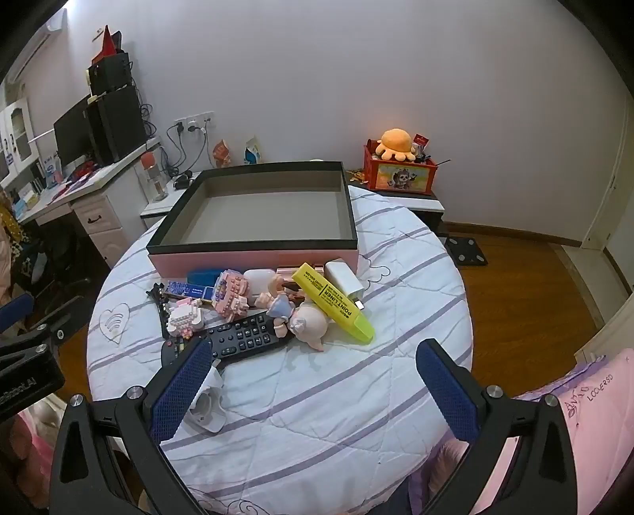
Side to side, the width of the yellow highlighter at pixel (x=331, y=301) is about 0.026 m.
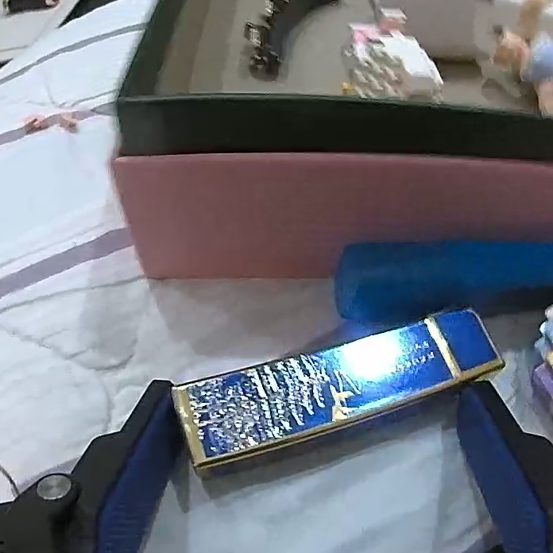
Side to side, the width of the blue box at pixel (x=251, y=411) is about 0.018 m.
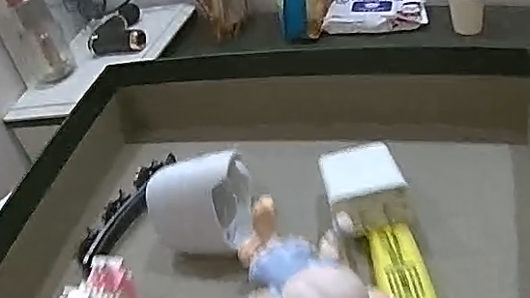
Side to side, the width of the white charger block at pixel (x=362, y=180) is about 0.038 m.
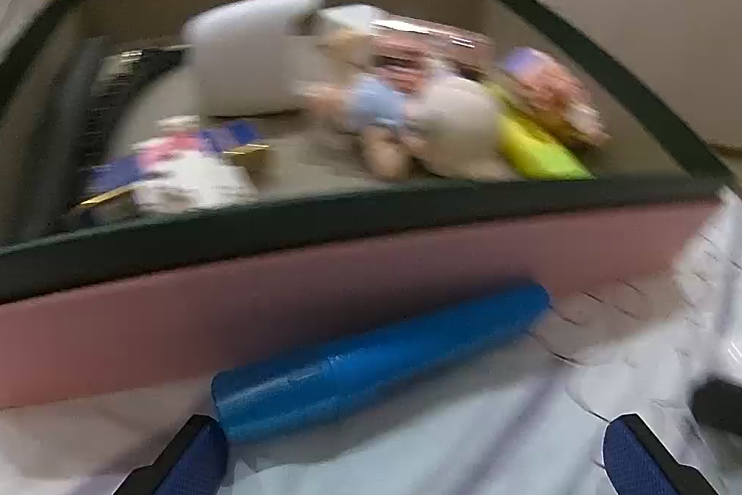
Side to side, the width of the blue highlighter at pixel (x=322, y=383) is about 0.016 m.
